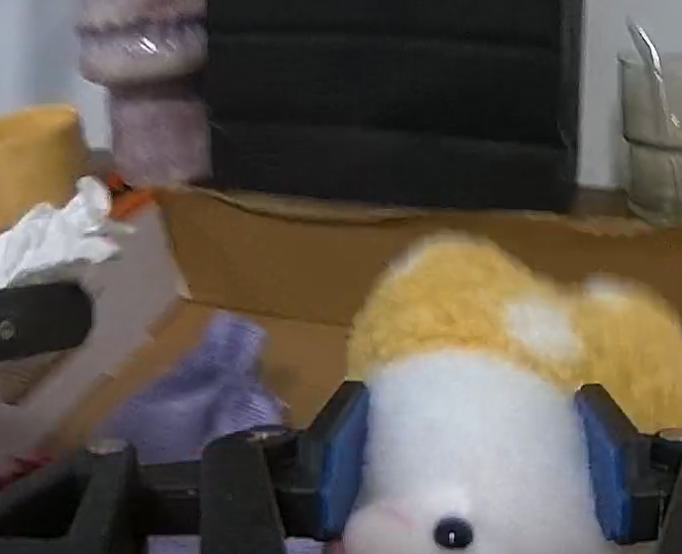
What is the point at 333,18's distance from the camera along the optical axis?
0.453 m

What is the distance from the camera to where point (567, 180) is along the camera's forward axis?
0.447 meters

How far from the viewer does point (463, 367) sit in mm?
128

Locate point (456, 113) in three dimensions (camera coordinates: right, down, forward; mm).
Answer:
(70, -101, 443)

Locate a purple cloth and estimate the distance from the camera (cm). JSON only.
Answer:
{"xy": [217, 393], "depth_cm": 28.4}

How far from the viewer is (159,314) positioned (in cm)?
39.8

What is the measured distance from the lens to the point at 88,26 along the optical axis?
0.523 meters

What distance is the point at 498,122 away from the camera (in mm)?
433

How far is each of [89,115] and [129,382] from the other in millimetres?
461

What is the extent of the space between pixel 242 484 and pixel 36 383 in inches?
10.24

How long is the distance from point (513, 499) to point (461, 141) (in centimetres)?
37.0

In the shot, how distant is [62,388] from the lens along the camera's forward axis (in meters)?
0.329

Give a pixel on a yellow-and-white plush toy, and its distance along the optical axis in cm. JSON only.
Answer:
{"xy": [500, 393], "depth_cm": 12.1}

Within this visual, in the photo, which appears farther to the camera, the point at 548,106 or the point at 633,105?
the point at 633,105

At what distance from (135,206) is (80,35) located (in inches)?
9.63

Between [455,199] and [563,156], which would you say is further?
[455,199]

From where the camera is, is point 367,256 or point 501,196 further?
point 501,196

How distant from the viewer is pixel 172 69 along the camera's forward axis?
53.2 cm

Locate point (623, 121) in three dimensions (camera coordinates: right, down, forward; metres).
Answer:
(0.192, -0.107, 0.470)
